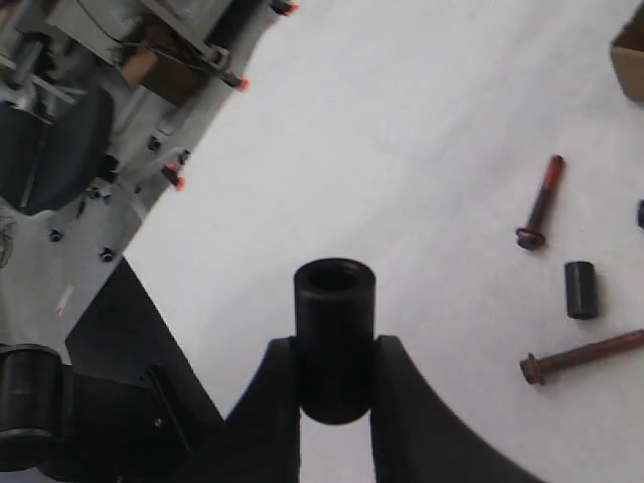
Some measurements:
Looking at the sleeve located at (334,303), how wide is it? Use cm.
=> 1.7 centimetres, roughly.
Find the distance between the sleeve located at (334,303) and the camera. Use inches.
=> 3.9 inches, roughly.
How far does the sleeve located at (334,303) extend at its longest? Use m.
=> Best guess, 0.036 metres.
